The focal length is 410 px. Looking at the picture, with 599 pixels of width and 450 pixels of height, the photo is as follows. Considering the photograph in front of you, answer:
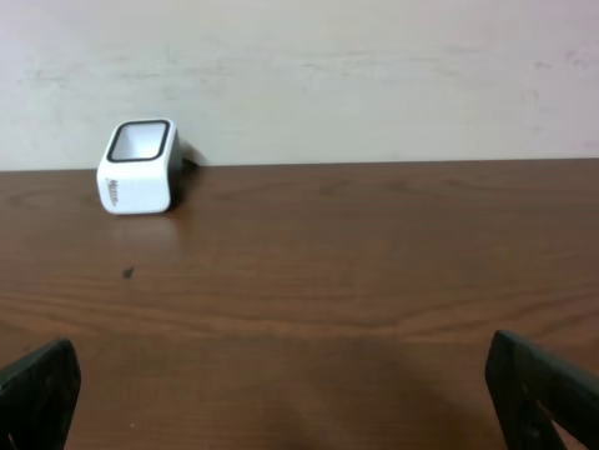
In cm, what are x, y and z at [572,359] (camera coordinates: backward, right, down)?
(-29.7, 19.3, 9.5)

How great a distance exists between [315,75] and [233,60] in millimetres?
111

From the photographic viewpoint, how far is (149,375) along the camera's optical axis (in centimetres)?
29.0

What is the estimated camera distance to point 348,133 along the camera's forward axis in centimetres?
59.0

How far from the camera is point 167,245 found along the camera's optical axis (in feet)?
1.434

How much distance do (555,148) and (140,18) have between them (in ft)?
1.965

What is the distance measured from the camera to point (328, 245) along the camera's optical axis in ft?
1.403

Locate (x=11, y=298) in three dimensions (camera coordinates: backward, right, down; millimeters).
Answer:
(-366, -273, 69)

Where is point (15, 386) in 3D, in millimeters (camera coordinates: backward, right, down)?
(-70, -52, 29)

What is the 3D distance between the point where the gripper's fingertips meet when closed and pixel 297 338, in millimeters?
230

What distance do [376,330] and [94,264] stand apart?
0.291 metres

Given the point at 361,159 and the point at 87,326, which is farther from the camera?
the point at 361,159

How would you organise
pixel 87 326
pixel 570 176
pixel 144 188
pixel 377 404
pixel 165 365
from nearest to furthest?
1. pixel 377 404
2. pixel 165 365
3. pixel 87 326
4. pixel 144 188
5. pixel 570 176

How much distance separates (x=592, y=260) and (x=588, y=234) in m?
0.052

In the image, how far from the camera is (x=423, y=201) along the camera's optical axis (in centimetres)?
50.2

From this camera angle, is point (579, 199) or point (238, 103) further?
point (238, 103)

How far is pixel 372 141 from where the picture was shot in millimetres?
596

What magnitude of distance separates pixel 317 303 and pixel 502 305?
153mm

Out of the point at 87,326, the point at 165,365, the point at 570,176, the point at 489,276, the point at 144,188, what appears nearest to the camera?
the point at 165,365

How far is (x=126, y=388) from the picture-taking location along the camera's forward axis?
281 mm

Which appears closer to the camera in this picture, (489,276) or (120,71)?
(489,276)

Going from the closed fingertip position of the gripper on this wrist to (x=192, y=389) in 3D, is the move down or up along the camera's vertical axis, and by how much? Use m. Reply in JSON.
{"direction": "down", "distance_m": 0.081}

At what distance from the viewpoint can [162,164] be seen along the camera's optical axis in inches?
18.63

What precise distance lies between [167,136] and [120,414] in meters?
0.345

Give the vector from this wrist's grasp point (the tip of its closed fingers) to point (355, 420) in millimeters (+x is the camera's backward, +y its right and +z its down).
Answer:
(-164, 41, 89)

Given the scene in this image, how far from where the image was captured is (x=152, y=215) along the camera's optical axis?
0.496m

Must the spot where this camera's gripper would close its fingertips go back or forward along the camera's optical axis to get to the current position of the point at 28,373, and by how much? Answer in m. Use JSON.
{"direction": "back", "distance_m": 0.021}
